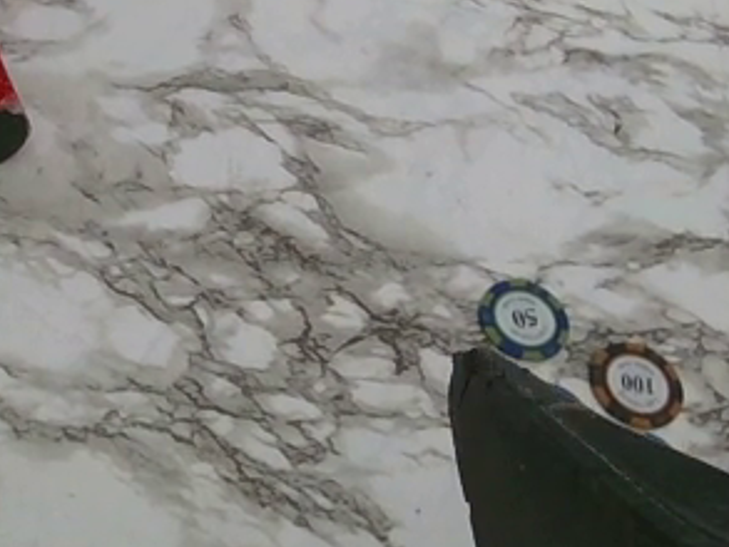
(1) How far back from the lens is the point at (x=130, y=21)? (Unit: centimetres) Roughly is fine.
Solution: about 49 cm
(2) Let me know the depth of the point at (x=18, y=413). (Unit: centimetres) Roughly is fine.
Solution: about 36 cm
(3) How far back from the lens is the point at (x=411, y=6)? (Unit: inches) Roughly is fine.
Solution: about 21 in
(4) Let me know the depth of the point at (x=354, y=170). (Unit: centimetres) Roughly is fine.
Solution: about 47 cm
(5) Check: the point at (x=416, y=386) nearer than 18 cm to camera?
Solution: no
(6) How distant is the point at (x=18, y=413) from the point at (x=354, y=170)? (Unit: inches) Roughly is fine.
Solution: about 8 in
